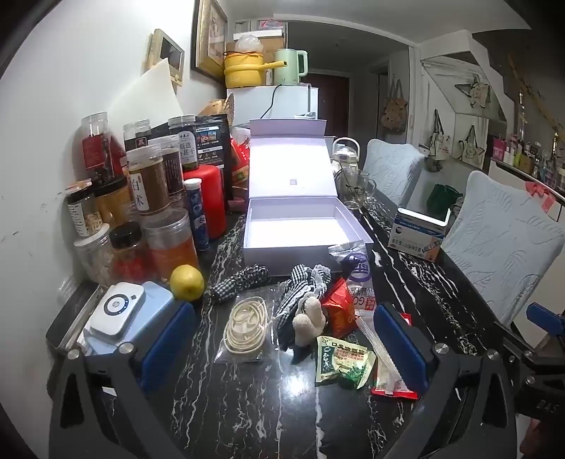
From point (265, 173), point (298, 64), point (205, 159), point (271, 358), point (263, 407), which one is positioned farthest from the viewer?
point (298, 64)

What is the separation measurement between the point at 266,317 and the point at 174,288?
0.142 meters

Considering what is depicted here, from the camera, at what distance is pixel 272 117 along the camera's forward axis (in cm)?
106.1

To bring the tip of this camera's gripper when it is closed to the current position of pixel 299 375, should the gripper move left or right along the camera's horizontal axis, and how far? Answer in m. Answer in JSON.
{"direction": "right", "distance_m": 0.021}

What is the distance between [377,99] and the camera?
2.552 metres

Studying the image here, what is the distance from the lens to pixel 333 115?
3462mm

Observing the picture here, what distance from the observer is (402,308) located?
0.290 m

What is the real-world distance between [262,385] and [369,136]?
365.6 centimetres

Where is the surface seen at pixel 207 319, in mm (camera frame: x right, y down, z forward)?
(-105, 115, 280)

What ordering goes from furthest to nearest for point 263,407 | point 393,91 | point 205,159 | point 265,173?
point 393,91, point 265,173, point 205,159, point 263,407

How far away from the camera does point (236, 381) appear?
203 millimetres

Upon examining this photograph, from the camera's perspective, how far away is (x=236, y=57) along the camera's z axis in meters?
0.831

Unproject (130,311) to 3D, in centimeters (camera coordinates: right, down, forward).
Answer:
(-19.5, 9.5, 22.0)

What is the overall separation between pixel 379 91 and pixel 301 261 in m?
3.383

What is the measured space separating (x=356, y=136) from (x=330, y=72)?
1339mm

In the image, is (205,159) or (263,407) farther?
(205,159)

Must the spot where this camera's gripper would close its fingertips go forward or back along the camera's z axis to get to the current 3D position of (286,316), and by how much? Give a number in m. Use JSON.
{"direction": "forward", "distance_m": 0.114}

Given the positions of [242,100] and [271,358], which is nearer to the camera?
[271,358]

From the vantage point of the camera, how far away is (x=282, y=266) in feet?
1.166

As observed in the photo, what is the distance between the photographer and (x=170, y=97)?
513 millimetres

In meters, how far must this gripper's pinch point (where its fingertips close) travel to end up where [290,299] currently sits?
0.129

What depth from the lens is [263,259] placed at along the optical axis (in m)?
0.346

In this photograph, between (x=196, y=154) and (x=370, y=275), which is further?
(x=196, y=154)

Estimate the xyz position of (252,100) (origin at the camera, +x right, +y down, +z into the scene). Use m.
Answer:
(-0.159, -0.758, 1.008)

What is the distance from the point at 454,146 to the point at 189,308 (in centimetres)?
270.7

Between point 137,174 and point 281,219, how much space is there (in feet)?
1.175

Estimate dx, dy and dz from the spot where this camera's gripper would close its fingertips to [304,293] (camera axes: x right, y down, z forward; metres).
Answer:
(0.027, 0.031, 0.121)
